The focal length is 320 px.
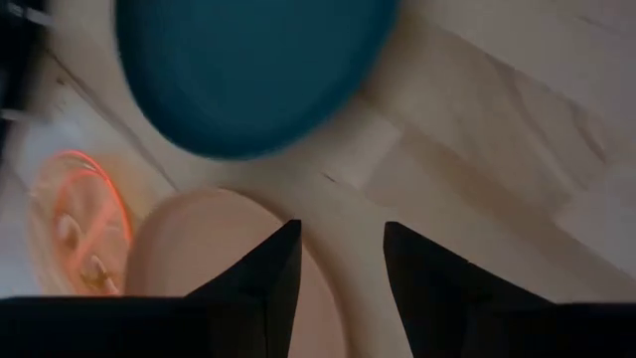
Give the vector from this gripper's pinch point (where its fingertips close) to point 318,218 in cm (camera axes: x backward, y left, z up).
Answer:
(-7.7, 1.1, -0.2)

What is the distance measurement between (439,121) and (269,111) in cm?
9.7

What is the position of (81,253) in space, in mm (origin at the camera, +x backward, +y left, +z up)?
(-282, 211, -63)

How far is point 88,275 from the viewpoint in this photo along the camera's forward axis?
0.28 meters

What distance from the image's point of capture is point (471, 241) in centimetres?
15.5

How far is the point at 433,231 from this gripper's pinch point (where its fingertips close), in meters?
0.07

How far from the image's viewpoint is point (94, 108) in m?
0.26

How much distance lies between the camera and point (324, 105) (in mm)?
177

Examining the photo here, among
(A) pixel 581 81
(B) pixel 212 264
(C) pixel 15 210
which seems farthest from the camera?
(C) pixel 15 210

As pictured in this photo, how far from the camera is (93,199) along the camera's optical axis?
271 mm

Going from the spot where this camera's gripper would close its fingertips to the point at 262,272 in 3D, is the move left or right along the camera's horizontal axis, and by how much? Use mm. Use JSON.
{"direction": "left", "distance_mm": 22}

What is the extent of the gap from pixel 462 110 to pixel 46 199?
0.36m

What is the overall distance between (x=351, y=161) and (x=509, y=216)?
81 mm

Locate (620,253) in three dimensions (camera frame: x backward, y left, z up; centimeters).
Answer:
(-13.3, -12.5, -2.9)

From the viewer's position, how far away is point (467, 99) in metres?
0.15

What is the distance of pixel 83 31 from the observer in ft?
0.87

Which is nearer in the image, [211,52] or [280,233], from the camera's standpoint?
[280,233]

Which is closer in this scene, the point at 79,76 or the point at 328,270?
the point at 328,270

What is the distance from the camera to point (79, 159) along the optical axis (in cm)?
27.6

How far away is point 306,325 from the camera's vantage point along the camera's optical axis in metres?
0.19

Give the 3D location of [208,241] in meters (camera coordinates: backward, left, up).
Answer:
(-0.221, 0.078, -0.041)

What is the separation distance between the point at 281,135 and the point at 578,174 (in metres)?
0.14

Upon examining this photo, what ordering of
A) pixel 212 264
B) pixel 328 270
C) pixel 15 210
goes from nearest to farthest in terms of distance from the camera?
pixel 328 270 → pixel 212 264 → pixel 15 210

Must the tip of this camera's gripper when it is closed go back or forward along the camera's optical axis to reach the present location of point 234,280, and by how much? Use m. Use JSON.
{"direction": "back", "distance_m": 0.045}

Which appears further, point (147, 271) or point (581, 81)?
point (147, 271)

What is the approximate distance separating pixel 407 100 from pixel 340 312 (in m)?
0.12
